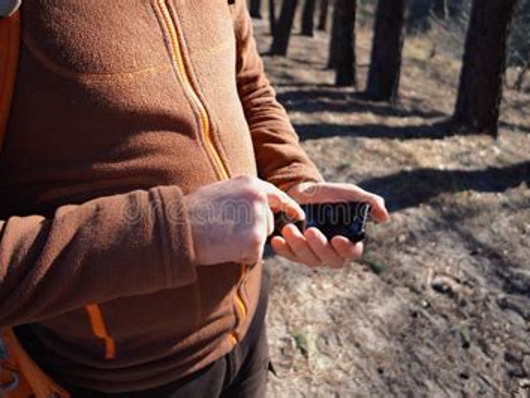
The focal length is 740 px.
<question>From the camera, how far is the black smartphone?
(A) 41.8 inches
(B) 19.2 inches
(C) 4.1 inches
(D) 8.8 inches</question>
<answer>A</answer>
